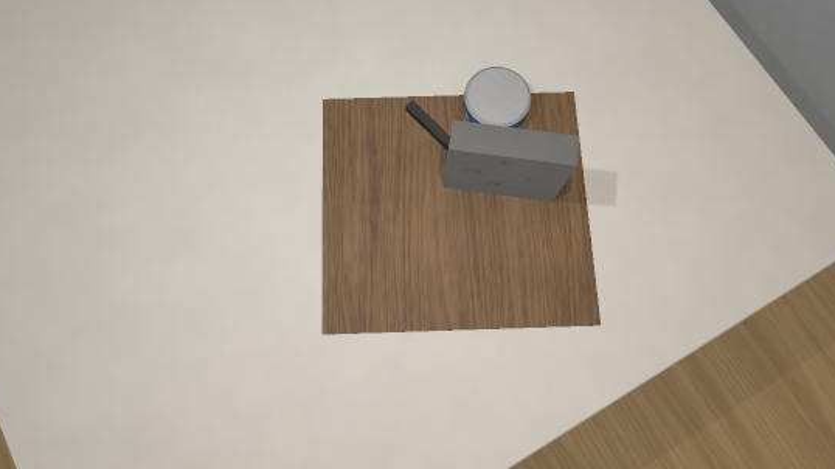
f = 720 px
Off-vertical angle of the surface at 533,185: 0°
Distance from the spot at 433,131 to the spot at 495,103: 8.6 centimetres
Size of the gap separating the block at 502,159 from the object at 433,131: 1.1 centimetres
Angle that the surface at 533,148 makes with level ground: 0°
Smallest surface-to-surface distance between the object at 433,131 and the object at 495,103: 3.4 centimetres
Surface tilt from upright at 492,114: 88°
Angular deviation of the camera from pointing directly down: 14°
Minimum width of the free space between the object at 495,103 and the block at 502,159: 4.3 centimetres
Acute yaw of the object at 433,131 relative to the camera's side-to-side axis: 46°
